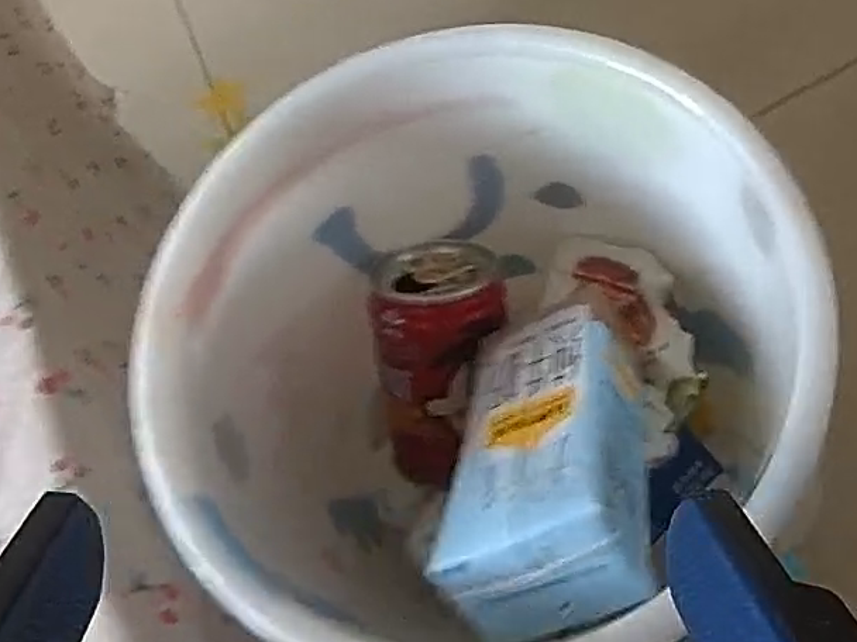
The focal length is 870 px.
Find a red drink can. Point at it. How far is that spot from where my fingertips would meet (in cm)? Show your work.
Where the fingertips would meet: at (394, 514), depth ~ 12.9 cm
Red drink can: at (440, 296), depth ~ 31.0 cm
Forward = object depth - fingertip depth = 31.0 - 12.9 = 18.1 cm
Right of the fingertips ~ 1.8 cm
Down from the fingertips ~ -2.9 cm
Straight-line distance = sqrt(forward**2 + right**2 + down**2) = sqrt(18.1**2 + 1.8**2 + (-2.9)**2) = 18.4 cm
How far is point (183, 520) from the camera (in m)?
0.215
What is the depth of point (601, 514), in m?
0.193
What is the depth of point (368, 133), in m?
0.279
